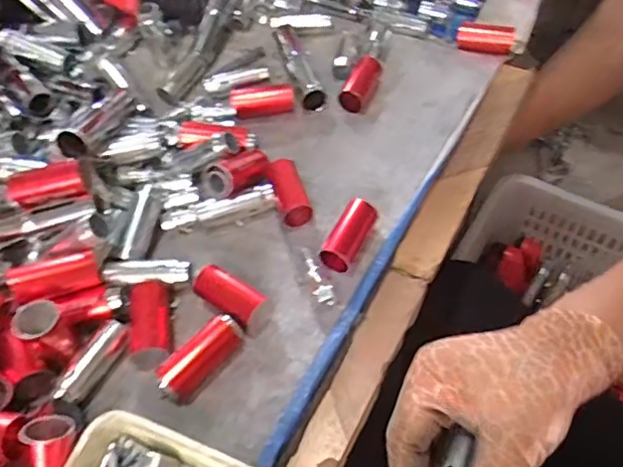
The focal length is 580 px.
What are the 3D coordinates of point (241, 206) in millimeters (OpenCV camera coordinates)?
(-63, -24, 527)

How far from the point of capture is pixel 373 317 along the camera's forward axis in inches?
18.37

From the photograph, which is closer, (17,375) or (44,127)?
(17,375)

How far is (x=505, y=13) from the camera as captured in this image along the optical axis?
0.67 m

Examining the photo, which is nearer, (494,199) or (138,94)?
(138,94)

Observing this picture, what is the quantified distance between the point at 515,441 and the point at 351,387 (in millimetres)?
172

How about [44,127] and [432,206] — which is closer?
[432,206]

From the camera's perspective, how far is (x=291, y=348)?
45.1 cm

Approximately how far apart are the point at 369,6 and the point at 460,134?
0.736 ft

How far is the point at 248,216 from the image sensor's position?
53.2 cm

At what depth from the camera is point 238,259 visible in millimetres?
516

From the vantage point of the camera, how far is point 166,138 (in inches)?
22.62

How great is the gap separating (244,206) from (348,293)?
0.13 metres

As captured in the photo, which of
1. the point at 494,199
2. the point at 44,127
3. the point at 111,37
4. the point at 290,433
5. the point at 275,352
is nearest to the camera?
the point at 290,433

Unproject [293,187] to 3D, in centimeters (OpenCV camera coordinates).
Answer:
(-1.6, -4.2, 53.1)

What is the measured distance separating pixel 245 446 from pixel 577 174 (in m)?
1.11

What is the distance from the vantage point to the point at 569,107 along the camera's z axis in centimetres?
88.6

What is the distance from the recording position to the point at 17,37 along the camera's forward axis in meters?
0.62

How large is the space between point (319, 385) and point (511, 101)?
37.2cm

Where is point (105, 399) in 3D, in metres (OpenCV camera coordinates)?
(-0.157, 0.126, 0.451)

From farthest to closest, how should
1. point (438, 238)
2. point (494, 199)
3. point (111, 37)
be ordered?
point (494, 199) → point (111, 37) → point (438, 238)

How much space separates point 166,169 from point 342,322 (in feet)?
0.78

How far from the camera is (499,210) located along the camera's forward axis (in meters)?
0.96
